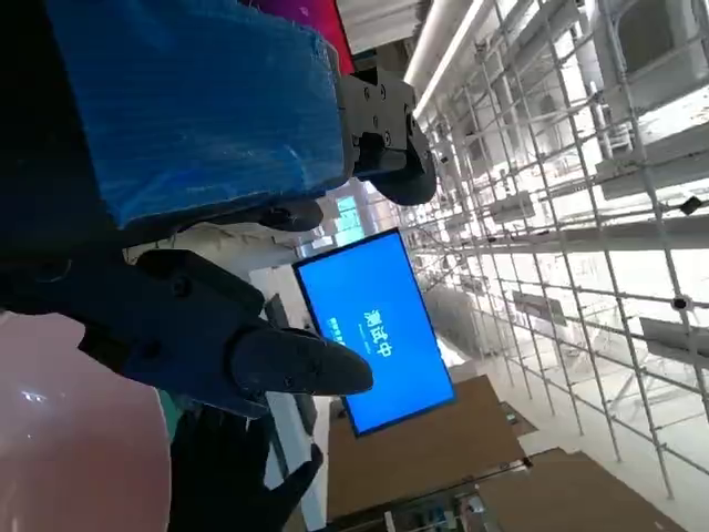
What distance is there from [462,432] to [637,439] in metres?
1.381

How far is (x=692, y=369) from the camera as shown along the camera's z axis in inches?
118.75

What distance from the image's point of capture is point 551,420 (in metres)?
4.354

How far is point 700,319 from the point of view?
2.831m

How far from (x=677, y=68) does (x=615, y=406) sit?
8.908 feet

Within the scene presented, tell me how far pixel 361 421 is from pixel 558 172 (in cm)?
334.0

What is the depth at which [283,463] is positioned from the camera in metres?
1.239

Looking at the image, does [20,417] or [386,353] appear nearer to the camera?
[20,417]

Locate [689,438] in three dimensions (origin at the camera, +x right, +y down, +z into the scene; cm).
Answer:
(240.3, 121.0, 307.3)

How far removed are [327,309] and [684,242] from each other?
8.144ft

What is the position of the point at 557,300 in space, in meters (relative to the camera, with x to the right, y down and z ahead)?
(2.056, 0.322, 4.345)

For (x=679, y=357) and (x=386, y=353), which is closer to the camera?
(x=386, y=353)

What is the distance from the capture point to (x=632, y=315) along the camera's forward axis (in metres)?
3.424

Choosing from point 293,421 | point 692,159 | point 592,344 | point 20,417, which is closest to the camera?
point 20,417

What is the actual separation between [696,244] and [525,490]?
205.2 centimetres

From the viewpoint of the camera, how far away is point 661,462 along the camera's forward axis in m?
3.168

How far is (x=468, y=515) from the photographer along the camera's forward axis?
333.0 cm

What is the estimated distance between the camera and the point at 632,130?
9.488 ft

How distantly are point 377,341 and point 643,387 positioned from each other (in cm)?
309.7

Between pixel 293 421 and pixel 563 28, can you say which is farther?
pixel 563 28

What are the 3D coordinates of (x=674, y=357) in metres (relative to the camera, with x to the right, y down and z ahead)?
(2.305, 0.636, 3.087)

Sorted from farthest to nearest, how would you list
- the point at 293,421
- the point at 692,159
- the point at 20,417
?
the point at 692,159 > the point at 293,421 > the point at 20,417

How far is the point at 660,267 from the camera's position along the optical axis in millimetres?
3017
